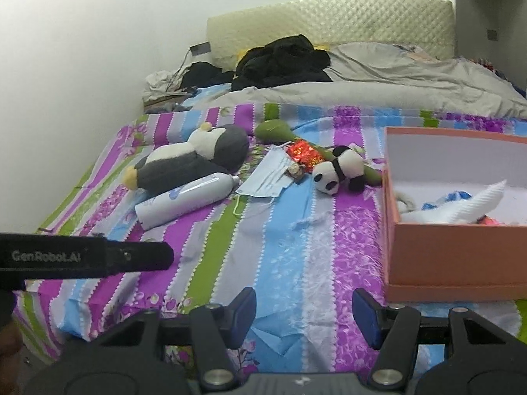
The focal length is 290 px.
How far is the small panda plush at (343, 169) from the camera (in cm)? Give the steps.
Actual span ≈ 10.0 cm
Edge pixels: (312, 172), (363, 168)
Span in pixels = √((363 - 312)² + (172 - 168)²) = 51 px
Distance = focal length · actual span / span in pixels = 290 · 10.0 / 51 = 56.9 cm
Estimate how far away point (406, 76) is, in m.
1.010
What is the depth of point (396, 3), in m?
1.501
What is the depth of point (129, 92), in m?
1.518
